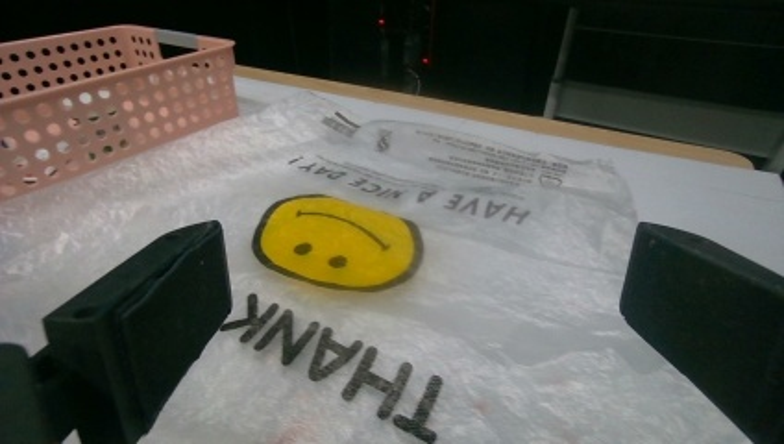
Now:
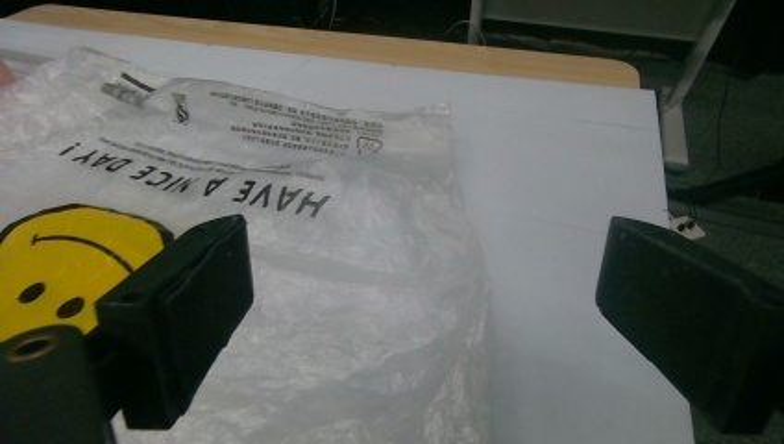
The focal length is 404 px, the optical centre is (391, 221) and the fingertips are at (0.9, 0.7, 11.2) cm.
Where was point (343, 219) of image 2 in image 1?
[544, 227]
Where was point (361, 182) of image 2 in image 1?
[558, 203]
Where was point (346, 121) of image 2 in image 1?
[537, 160]
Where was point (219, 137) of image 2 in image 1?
[414, 165]
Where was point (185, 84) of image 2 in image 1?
[391, 123]
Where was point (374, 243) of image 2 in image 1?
[575, 246]
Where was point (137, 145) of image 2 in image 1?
[346, 163]
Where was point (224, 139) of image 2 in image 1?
[419, 167]
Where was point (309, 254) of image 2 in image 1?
[520, 248]
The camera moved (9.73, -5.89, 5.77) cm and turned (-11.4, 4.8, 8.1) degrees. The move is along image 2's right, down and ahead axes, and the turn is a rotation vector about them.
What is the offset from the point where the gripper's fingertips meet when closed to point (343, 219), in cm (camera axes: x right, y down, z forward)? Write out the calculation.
Same point in image 1: (544, 227)
Lens distortion: small
Corrected for the turn = (544, 227) rotated by (11.4, -4.8, -8.1) degrees = (503, 128)
Shift in x = 503 - 343 = 160 px
Pixels from centre = 503 - 391 = 112 px
Depth = (focal length * move right - pixels from centre * move ahead) / shift = (404 * 9.73 - 112 * 5.77) / 160 = (3930.92 - 646.24) / 160 = 3284.68 / 160 = 20.5 cm
Right of the camera = (x - centre x) * depth / focal length = (343 - 391) * 20.5 / 404 = -2.4 cm
Down from the camera = (y - centre y) * depth / focal length = (219 - 221) * 20.5 / 404 = -0.1 cm
From the fingertips = (right, down, depth) - fingertips = (-2.4, -0.1, 20.5) - (0.9, 0.7, 11.2) = (-3.3, -0.8, 9.3) cm
Would closing now pinch that exact spot? no
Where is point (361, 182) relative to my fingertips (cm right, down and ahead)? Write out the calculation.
Same point in image 1: (558, 203)
Lens distortion: small
Corrected for the turn = (558, 203) rotated by (11.4, -4.8, -8.1) degrees = (515, 101)
Shift in x = 515 - 361 = 154 px
Pixels from centre = 515 - 391 = 124 px
Depth = (focal length * move right - pixels from centre * move ahead) / shift = (404 * 9.73 - 124 * 5.77) / 154 = (3930.92 - 715.48) / 154 = 3215.44 / 154 = 20.9 cm
Right of the camera = (x - centre x) * depth / focal length = (361 - 391) * 20.9 / 404 = -1.6 cm
Down from the camera = (y - centre y) * depth / focal length = (182 - 221) * 20.9 / 404 = -2.0 cm
From the fingertips = (right, down, depth) - fingertips = (-1.6, -2.0, 20.9) - (0.9, 0.7, 11.2) = (-2.5, -2.7, 9.7) cm
Would closing now pinch that exact spot? no
